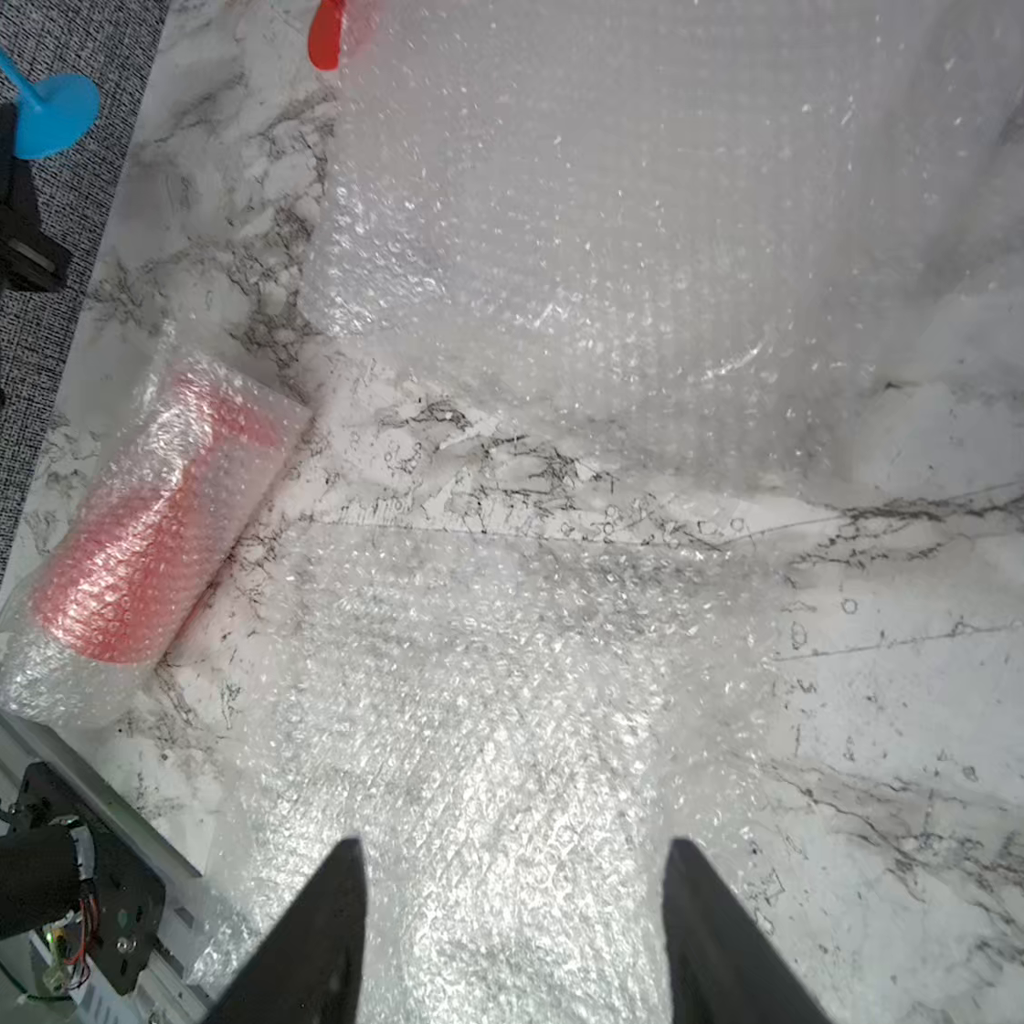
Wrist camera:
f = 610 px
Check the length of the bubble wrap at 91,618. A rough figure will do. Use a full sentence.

The longest visible dimension of the bubble wrap at 91,618 is 26 cm.

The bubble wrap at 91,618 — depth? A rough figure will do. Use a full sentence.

The depth of the bubble wrap at 91,618 is 39 cm.

